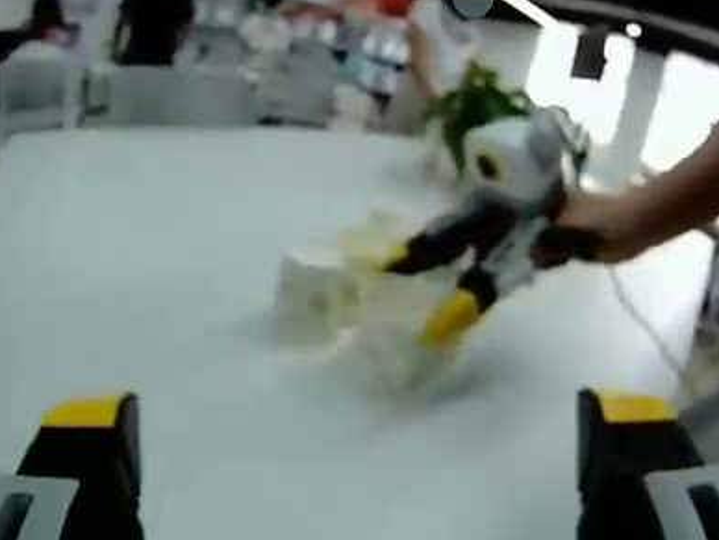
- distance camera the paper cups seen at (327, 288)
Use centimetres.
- about 34.5 centimeters
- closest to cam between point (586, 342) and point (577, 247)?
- point (577, 247)
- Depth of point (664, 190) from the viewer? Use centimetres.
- about 25.4 centimeters
